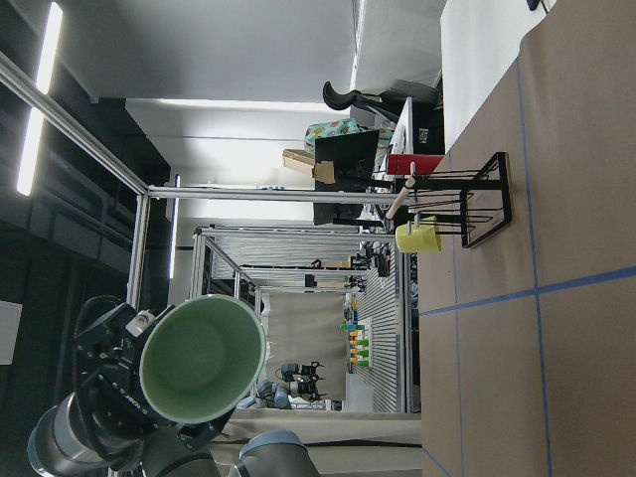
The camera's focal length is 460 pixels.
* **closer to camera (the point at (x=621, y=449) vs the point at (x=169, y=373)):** point at (x=169, y=373)
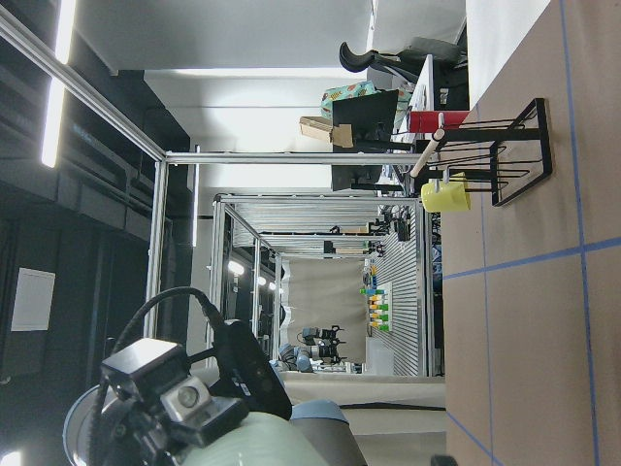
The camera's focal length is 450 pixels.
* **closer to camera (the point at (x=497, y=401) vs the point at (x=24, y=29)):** point at (x=24, y=29)
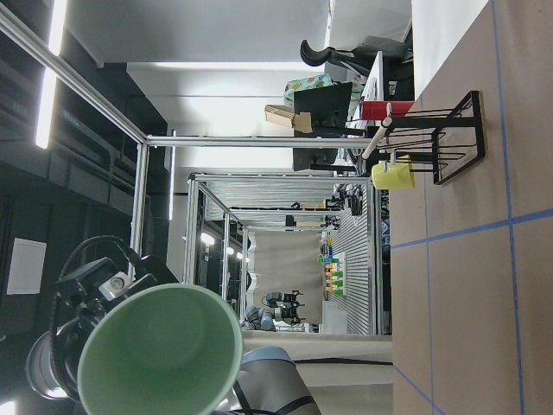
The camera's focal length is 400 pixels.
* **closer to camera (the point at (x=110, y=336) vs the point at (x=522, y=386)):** point at (x=110, y=336)
